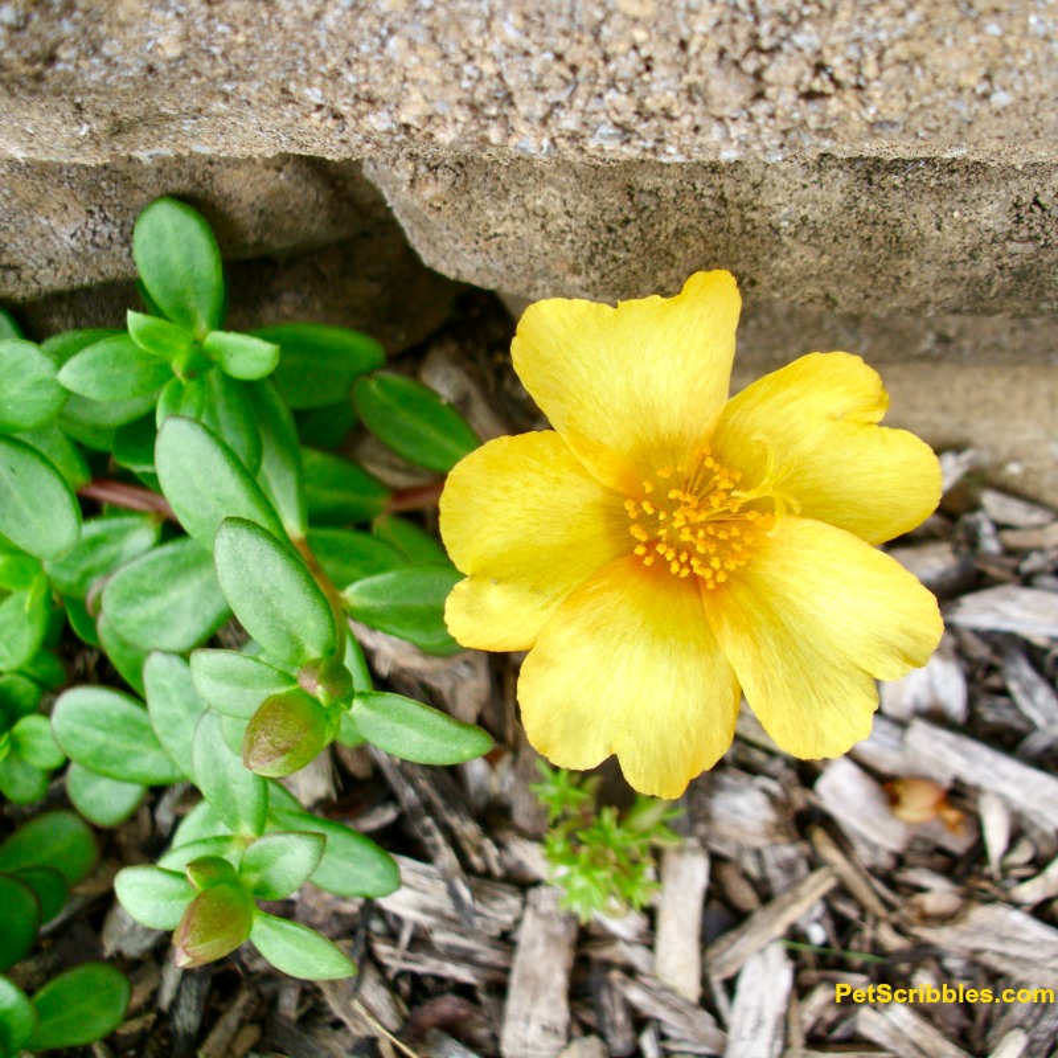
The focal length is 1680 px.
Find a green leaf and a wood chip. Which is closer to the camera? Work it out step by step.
Green leaf: at (279, 456), depth ≈ 18.3 cm
Wood chip: at (681, 918), depth ≈ 20.5 cm
Comparison: 18.3 < 20.5
Closer: green leaf
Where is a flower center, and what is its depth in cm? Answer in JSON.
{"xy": [697, 520], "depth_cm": 16.2}
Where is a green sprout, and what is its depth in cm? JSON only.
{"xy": [601, 844], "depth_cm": 20.3}
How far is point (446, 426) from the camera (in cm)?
19.5
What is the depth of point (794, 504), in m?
0.16
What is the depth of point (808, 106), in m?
0.15
